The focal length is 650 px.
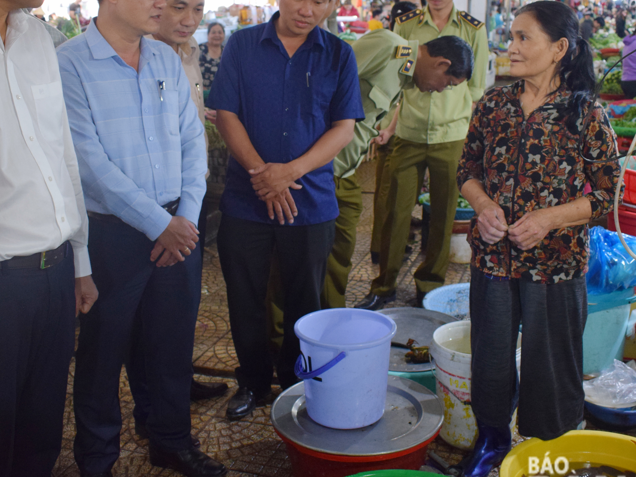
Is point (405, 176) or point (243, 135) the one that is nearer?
point (243, 135)

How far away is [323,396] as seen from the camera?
2.29 metres

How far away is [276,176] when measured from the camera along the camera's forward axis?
2565 millimetres

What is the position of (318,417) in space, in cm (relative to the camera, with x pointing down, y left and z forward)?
(64, 0, 234)

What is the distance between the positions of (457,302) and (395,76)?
1.28 m

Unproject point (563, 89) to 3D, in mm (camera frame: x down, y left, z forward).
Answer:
(-503, -825, 2171)

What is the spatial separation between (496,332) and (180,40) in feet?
6.00

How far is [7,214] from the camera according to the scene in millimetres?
1621

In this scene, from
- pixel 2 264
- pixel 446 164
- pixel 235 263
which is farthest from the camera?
pixel 446 164

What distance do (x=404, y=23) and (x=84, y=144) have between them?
3.01 m

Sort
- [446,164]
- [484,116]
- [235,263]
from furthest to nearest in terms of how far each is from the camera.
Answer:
[446,164] > [235,263] > [484,116]

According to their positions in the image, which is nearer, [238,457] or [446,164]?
[238,457]

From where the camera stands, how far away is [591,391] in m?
2.95

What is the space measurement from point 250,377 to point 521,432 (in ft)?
3.93

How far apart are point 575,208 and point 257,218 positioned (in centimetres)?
123

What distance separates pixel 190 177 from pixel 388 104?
1.28 meters

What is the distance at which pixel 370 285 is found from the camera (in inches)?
177

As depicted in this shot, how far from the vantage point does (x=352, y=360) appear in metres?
2.22

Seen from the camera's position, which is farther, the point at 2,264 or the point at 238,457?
the point at 238,457

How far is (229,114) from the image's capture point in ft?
8.72

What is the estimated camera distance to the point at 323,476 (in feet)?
7.43

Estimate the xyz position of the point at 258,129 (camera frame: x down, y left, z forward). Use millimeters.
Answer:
(-453, 249, 2663)

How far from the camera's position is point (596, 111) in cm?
214
